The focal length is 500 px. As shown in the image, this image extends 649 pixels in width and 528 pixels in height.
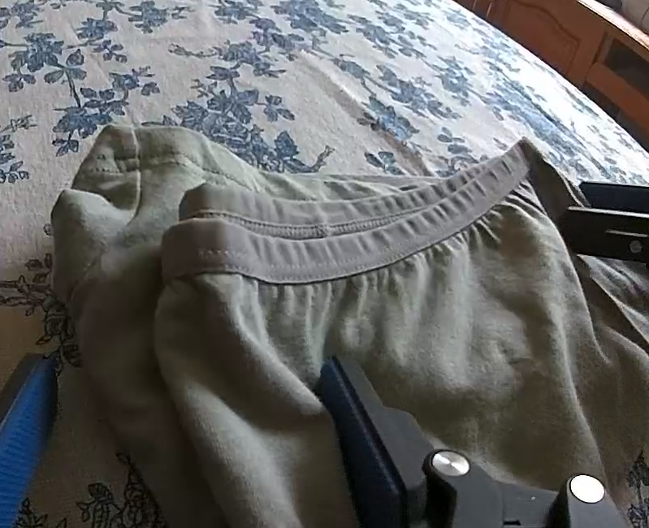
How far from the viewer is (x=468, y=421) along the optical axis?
0.423 ft

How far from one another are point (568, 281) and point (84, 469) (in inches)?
6.65

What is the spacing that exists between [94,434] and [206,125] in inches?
5.57

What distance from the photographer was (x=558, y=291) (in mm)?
168

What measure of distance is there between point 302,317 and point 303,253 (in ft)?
0.063

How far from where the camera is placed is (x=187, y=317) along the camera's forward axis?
0.363 ft

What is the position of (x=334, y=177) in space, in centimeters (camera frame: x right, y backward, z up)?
(0.4, -19.7, 3.4)

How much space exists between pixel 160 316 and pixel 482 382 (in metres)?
0.090

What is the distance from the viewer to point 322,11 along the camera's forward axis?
1.143 ft

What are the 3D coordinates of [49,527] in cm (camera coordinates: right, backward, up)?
(-5.8, -9.1, -6.2)

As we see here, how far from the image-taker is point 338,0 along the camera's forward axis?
14.90 inches

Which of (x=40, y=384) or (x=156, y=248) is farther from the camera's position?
(x=156, y=248)

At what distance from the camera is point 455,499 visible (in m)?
0.073

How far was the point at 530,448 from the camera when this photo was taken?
5.01 inches

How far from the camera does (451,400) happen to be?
0.131m

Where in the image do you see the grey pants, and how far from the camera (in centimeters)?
[361,314], 13.8 centimeters

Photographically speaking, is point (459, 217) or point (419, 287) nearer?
point (419, 287)

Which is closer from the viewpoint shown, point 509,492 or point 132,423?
point 509,492
